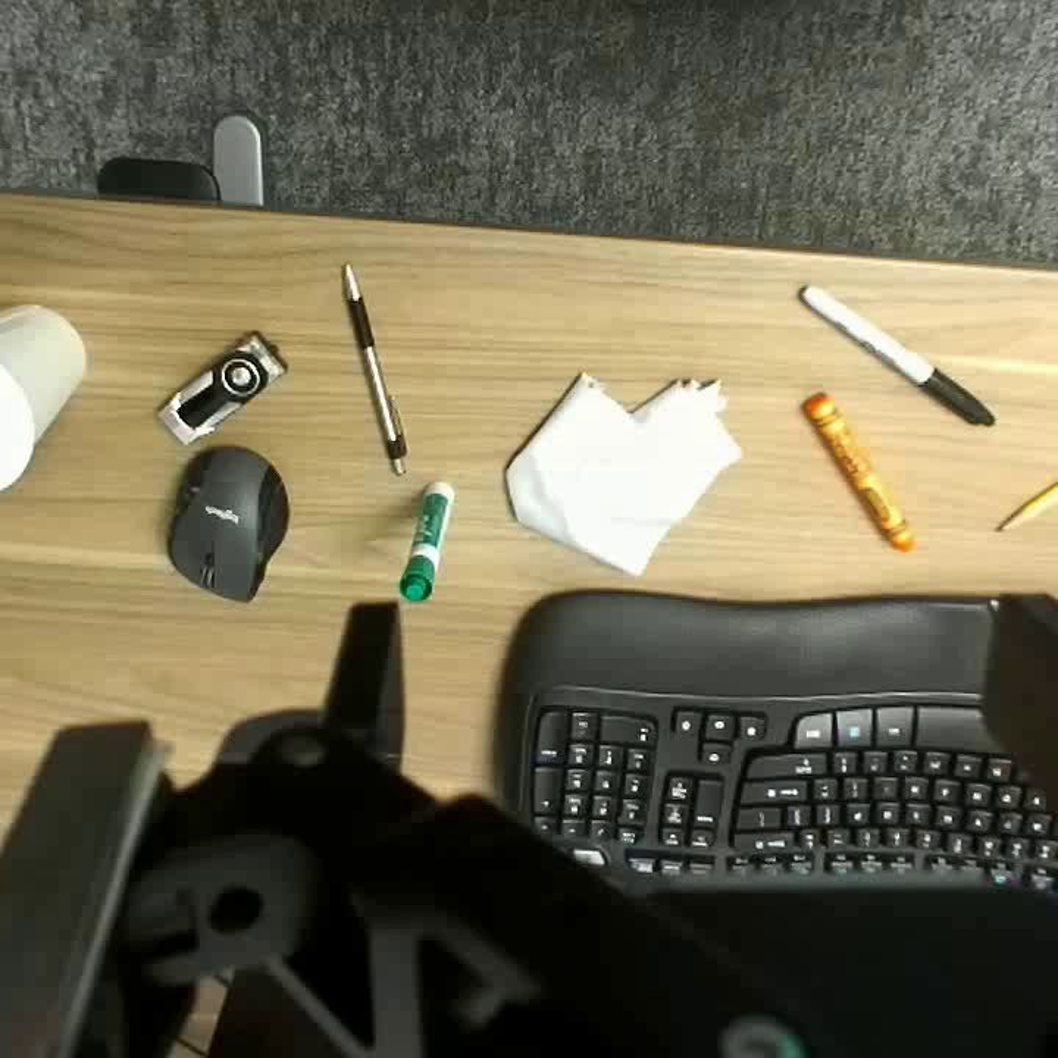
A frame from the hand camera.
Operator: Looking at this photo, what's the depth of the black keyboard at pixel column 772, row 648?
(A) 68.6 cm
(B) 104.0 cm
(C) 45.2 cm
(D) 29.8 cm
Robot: (A) 68.6 cm
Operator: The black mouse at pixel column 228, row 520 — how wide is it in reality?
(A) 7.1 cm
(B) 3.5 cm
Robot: (A) 7.1 cm
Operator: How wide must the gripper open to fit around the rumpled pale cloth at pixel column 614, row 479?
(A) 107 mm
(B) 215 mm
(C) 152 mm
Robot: (A) 107 mm
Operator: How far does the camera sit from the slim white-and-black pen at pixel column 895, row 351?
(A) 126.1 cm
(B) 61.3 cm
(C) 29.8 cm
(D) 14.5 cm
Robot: (B) 61.3 cm
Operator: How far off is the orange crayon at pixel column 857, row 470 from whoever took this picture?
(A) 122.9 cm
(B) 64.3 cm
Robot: (B) 64.3 cm
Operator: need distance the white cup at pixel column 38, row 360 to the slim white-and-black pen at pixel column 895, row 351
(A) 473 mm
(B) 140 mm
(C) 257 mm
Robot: (A) 473 mm
